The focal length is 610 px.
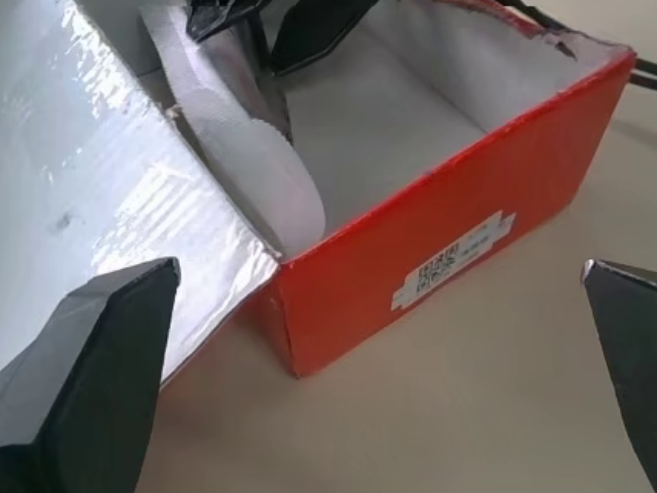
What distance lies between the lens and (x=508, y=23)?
234mm

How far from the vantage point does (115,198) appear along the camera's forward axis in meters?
0.193

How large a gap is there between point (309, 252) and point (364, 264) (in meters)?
0.028

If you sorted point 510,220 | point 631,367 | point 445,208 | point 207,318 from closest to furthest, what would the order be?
point 631,367, point 207,318, point 445,208, point 510,220

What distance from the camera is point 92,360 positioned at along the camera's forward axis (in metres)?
0.069

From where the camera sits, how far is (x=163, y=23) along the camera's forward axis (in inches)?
10.51

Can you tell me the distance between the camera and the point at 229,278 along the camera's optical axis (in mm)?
161

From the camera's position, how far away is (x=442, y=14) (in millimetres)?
262

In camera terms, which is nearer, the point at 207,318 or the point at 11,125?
the point at 207,318

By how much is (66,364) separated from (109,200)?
136mm

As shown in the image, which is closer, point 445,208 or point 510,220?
point 445,208

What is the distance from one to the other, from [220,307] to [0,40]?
16.2 centimetres

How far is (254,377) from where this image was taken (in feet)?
0.754

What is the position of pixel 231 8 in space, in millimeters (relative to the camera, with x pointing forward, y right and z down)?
(235, -38, -92)

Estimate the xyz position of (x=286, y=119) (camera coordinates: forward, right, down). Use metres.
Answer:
(0.290, -0.020, -0.061)

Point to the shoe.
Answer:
(244, 142)

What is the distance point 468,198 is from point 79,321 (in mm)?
149

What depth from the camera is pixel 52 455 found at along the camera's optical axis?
62 millimetres
